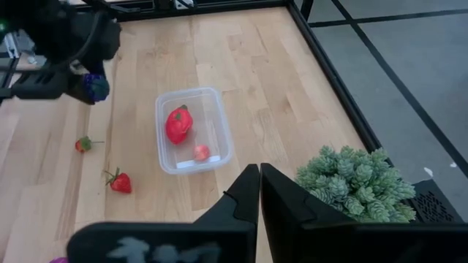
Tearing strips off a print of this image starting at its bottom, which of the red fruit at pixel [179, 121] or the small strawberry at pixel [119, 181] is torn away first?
the small strawberry
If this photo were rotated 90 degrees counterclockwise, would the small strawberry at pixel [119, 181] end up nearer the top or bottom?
bottom
